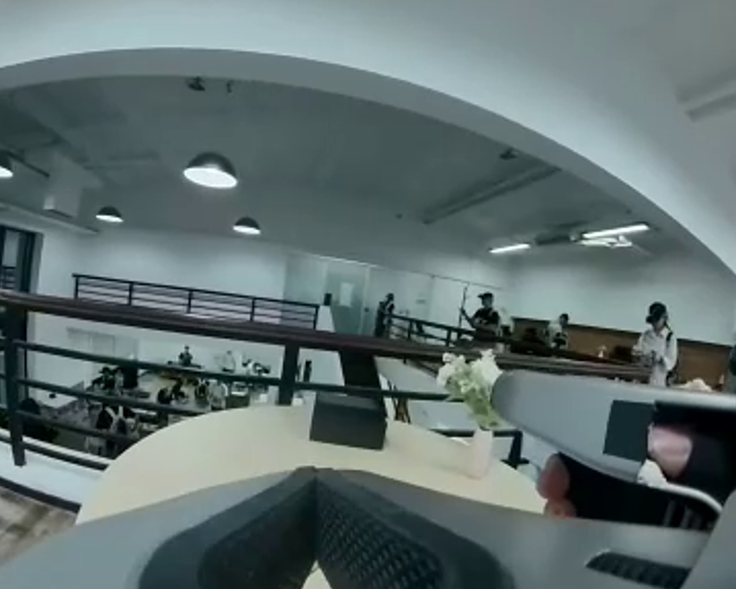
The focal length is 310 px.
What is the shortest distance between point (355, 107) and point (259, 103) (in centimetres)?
120.5

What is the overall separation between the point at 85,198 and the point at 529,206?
9114 mm

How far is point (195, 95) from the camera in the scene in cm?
312.9

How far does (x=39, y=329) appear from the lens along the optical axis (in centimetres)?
418.4

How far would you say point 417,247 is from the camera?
7396 millimetres

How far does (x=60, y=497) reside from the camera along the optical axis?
30.78 inches

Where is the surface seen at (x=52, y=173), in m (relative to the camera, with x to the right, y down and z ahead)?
(-4.312, -1.855, 2.874)

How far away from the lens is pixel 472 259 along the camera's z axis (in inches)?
307.32

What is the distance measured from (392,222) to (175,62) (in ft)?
20.68

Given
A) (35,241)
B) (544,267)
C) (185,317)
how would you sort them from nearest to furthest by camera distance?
1. (185,317)
2. (35,241)
3. (544,267)

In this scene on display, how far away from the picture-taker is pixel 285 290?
6972 mm

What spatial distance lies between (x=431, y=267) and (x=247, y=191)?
4566 mm

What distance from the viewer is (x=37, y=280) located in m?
4.14

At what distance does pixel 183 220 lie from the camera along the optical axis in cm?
581.2

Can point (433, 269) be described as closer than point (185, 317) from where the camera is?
No

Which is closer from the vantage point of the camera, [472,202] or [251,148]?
[251,148]

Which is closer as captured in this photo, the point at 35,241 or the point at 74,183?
the point at 74,183

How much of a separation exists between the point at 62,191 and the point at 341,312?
600.1 centimetres

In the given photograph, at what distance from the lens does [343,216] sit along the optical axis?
6816mm

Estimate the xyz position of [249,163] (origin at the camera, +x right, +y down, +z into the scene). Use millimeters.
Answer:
(-2026, -2366, 5014)

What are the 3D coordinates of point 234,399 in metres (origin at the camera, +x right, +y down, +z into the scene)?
(-3.156, 2.519, 6.690)

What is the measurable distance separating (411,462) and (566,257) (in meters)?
7.41

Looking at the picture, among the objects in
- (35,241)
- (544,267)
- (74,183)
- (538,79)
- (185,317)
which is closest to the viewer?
(185,317)
